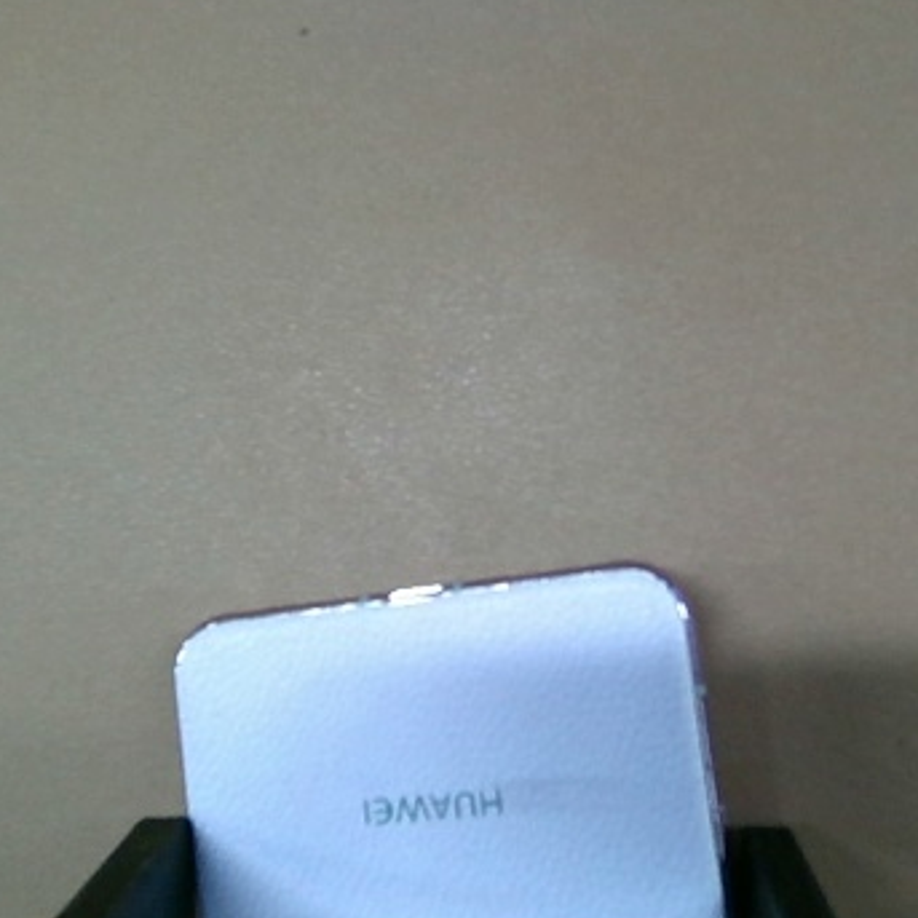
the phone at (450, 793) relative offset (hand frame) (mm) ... 2 to the left; 20 up; 21 back
